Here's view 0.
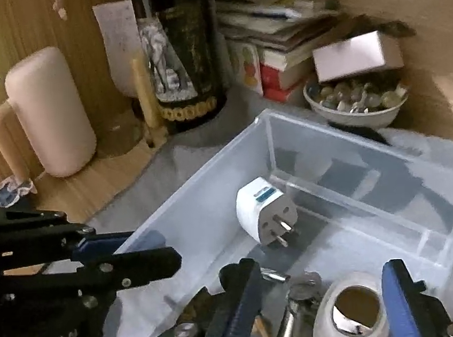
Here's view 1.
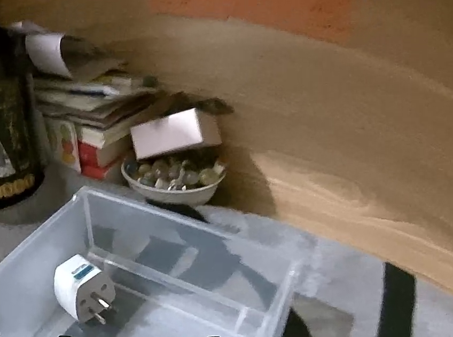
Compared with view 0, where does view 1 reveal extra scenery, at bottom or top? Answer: Top.
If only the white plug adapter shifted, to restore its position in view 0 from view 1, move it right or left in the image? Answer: Right.
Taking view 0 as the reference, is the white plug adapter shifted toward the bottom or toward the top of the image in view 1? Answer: Toward the bottom.
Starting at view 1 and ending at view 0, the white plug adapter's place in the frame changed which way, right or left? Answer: Right.
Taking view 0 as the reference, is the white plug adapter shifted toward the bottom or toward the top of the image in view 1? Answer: Toward the bottom.
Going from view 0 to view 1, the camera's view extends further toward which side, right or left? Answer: Right.
